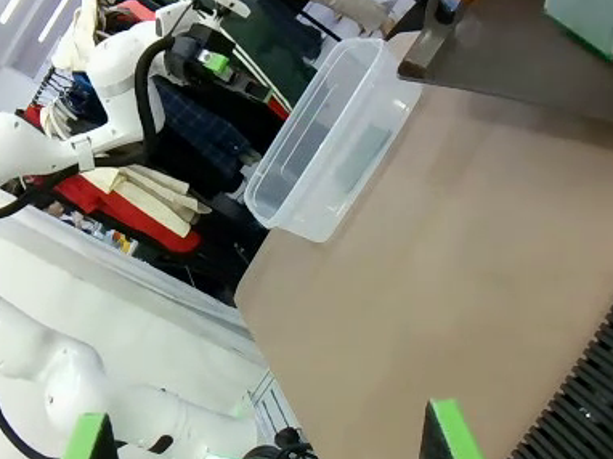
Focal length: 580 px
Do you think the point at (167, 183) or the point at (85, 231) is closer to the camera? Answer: point at (167, 183)
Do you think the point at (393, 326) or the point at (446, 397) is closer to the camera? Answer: point at (446, 397)
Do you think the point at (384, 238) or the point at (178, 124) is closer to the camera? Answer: point at (384, 238)
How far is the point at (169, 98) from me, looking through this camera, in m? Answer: 1.87
